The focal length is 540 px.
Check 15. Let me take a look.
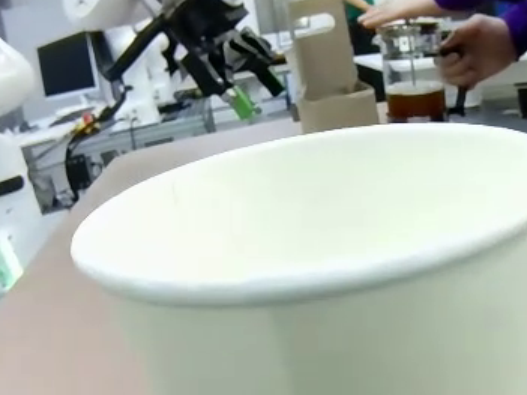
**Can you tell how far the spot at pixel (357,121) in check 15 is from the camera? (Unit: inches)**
27.0

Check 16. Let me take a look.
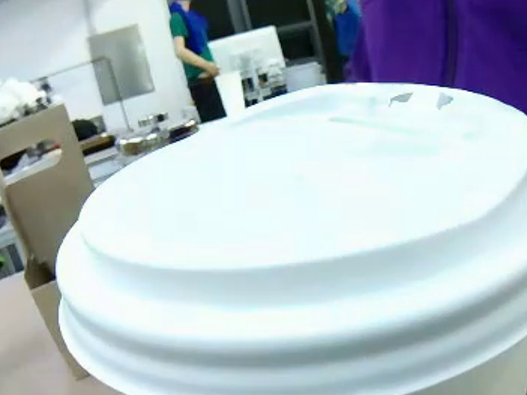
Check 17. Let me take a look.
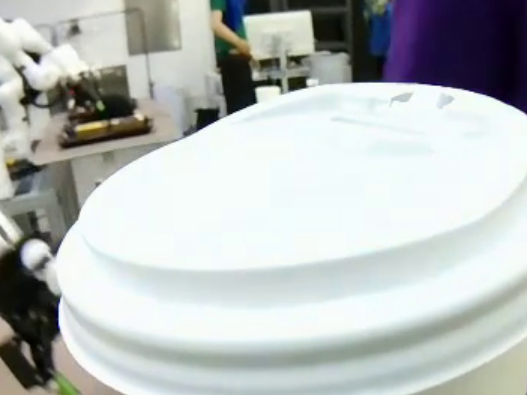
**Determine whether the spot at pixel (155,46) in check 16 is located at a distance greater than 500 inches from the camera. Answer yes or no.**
no

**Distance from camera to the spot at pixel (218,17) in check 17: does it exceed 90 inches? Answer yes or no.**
yes

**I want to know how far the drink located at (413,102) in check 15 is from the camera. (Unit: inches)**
28.9

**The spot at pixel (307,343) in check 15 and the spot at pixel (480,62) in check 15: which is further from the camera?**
spot at pixel (480,62) in check 15

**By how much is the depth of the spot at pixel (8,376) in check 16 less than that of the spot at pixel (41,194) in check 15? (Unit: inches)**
78.0

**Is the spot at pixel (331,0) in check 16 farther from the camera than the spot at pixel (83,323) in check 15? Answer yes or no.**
yes

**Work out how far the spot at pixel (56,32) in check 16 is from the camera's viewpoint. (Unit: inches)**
225.7

